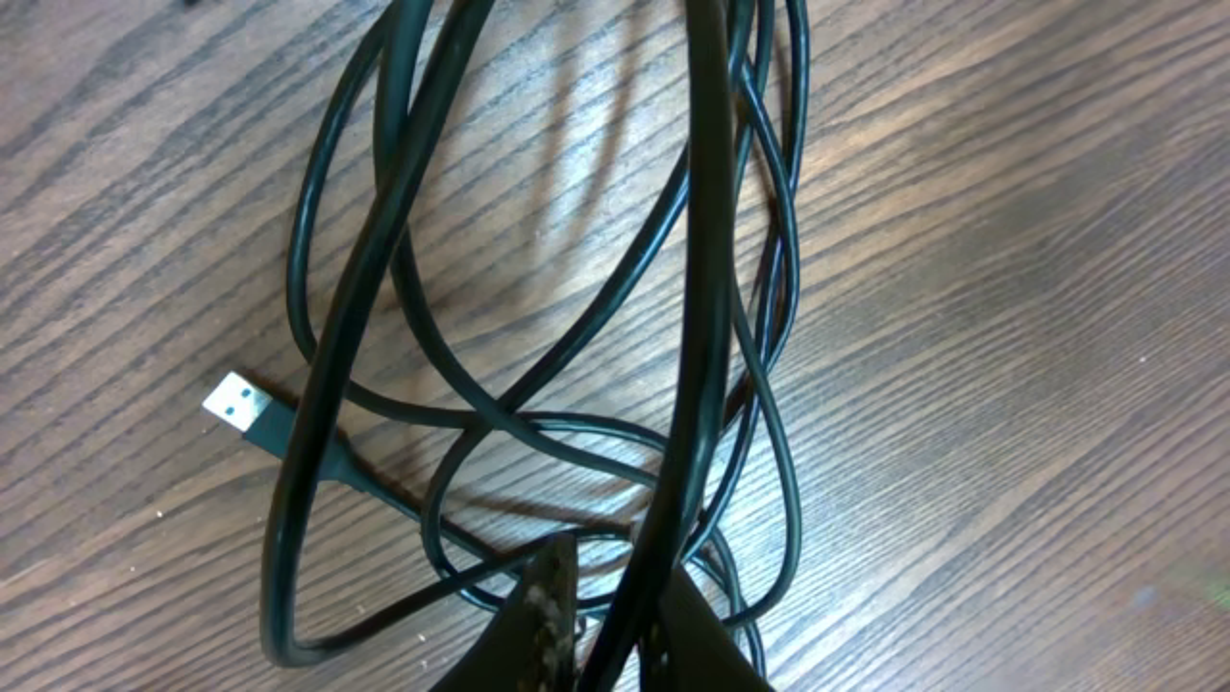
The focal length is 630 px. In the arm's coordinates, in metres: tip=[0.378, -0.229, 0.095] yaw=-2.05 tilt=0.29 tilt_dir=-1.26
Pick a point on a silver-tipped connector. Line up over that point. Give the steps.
Silver-tipped connector: pixel (237, 402)
Where the gripper would land: (610, 568)
Gap right in the image ~ -0.086 m
Gap up in the image ~ -0.002 m
Image right, in the arm's axes = (cos(yaw), sin(yaw)) = (cos(-2.05), sin(-2.05)) = (-0.461, -0.887)
Image up, in the arm's axes = (-sin(yaw), cos(yaw)) = (0.887, -0.461)
Move = gap right * image right + gap up * image up = -0.086 * (-0.461, -0.887) + (-0.002) * (0.887, -0.461) = (0.038, 0.077) m
Target = tip + move = (0.378, -0.229) + (0.038, 0.077) = (0.416, -0.152) m
Length of the move = sqrt(0.038**2 + 0.077**2) = 0.086 m
Lined up to begin with (within 0.02 m)? 0.086 >= 0.02, so no
